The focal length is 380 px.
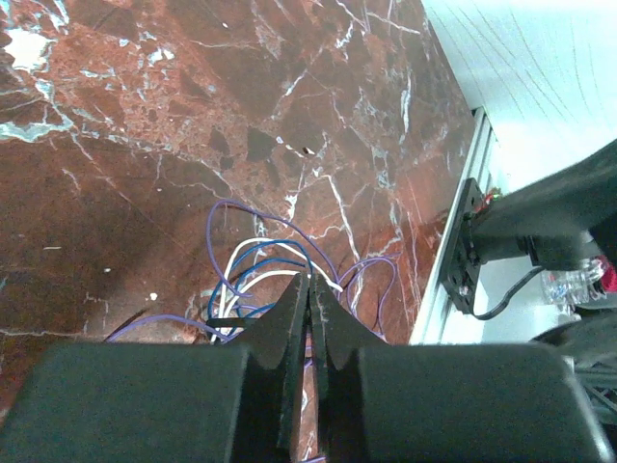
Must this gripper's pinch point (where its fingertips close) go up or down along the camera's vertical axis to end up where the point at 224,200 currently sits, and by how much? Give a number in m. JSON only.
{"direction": "up", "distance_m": 0.037}

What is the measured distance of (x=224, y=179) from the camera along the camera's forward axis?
22.7 centimetres

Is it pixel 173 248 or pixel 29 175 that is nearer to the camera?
pixel 29 175

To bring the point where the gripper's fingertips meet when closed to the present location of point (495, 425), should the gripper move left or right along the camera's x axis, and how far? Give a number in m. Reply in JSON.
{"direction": "right", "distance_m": 0.021}

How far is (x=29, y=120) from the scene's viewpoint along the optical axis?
158 millimetres

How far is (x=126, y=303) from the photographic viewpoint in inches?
6.83

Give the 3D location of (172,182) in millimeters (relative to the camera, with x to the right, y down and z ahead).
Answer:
(-74, -27, 202)

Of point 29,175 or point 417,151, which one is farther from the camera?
point 417,151

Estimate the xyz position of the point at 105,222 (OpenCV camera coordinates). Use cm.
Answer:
(-9.4, -0.5, 17.3)

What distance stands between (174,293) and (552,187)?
173 millimetres

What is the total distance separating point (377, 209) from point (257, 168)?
0.454 ft

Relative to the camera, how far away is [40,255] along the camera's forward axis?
0.501 feet

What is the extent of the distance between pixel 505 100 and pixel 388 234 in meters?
0.45

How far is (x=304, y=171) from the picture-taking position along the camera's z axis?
282mm

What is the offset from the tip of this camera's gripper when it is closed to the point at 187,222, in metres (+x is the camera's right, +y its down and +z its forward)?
(-0.060, -0.024, 0.054)

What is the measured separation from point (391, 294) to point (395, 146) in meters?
0.16

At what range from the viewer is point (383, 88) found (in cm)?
40.0

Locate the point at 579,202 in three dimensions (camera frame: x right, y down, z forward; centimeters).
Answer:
(10.3, -1.2, 14.2)

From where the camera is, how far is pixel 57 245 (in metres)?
0.16

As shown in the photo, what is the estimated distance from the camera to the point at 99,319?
0.538ft

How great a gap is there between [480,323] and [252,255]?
1.162ft

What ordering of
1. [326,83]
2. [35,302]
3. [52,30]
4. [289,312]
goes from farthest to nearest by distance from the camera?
[326,83]
[52,30]
[35,302]
[289,312]

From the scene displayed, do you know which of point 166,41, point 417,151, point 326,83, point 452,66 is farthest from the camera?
point 452,66

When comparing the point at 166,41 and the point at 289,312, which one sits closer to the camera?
the point at 289,312

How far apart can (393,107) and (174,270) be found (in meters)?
0.31

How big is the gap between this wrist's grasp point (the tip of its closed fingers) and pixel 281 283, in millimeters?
98

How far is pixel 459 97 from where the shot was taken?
58.0cm
